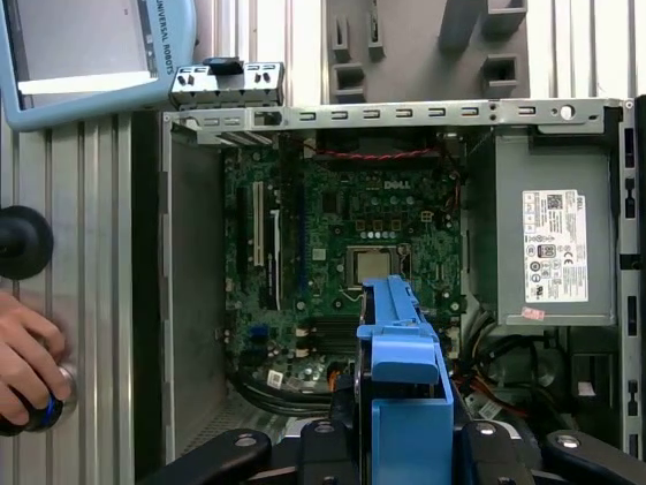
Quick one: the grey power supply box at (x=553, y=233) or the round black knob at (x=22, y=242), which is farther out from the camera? the round black knob
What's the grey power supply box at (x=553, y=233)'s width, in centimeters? about 7.9 centimeters
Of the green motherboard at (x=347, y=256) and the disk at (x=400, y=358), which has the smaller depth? the disk
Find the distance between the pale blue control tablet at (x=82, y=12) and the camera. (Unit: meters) about 0.478 meters
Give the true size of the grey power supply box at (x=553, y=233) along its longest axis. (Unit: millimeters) about 122 millimeters
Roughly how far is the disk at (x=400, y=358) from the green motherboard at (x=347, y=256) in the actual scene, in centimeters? about 34.5 centimeters
